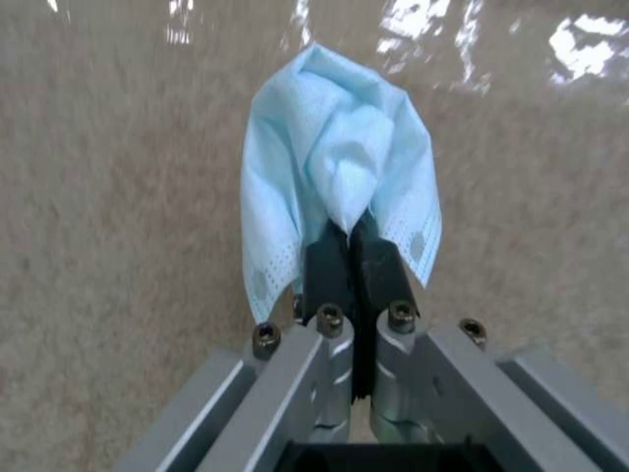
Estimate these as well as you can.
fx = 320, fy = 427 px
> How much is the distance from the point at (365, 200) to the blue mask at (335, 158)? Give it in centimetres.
Around 1.8 centimetres.
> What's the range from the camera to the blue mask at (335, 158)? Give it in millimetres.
The depth is 125 millimetres.
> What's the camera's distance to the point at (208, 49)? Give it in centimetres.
Looks like 17.8 centimetres.
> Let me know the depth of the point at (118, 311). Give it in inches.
Close to 6.3 inches.
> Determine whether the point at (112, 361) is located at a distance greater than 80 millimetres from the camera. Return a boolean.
true
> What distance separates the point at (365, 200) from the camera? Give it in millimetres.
127 millimetres.
